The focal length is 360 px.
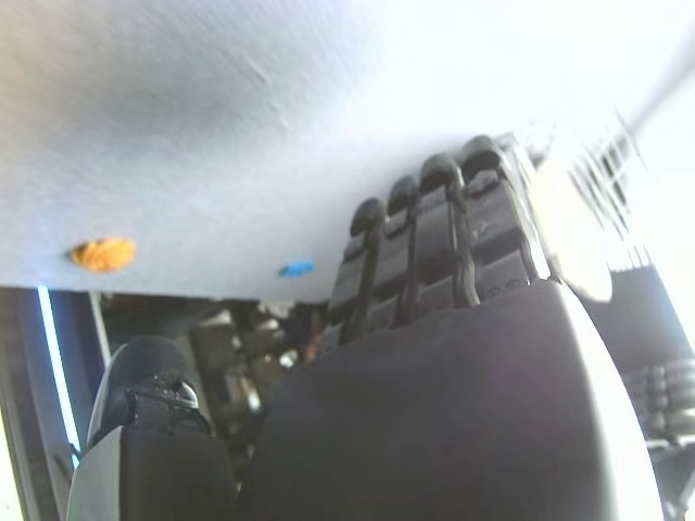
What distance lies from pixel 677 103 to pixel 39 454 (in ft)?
2.828

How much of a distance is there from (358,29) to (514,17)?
0.326ft

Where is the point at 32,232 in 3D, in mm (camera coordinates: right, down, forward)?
(-222, -29, 229)

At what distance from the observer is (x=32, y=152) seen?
0.552 ft

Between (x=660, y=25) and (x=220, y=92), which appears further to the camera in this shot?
(x=660, y=25)

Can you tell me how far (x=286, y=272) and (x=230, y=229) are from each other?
232 millimetres

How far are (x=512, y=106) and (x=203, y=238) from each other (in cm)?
30.2

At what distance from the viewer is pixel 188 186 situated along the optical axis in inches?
9.75

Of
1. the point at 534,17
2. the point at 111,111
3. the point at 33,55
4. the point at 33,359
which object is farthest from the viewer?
the point at 33,359

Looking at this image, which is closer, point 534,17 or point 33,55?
point 33,55

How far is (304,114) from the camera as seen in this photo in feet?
0.718

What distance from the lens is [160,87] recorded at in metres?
0.163

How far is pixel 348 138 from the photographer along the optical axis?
0.261 m

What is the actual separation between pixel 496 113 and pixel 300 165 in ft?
0.577

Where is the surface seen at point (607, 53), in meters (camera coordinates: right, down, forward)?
(0.191, -0.181, 0.285)

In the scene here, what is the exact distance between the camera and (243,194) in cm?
28.5

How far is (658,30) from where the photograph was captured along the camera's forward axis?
0.912 feet

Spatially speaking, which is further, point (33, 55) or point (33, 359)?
point (33, 359)

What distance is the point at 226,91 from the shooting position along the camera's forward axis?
0.181 m

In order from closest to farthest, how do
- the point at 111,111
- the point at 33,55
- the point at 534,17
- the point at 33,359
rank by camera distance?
1. the point at 33,55
2. the point at 111,111
3. the point at 534,17
4. the point at 33,359

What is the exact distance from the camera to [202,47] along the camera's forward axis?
152mm

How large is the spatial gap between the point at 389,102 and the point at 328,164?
0.071m

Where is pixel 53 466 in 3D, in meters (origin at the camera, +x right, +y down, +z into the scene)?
(-0.393, 0.234, 0.430)
